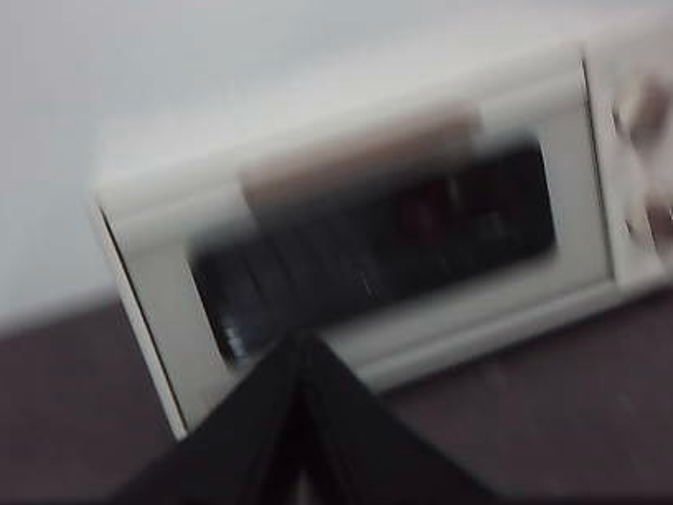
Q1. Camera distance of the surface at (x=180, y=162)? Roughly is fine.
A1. about 17 inches

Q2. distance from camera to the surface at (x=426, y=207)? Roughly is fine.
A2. about 18 inches

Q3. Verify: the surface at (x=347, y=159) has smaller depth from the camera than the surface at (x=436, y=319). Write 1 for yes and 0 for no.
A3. 1

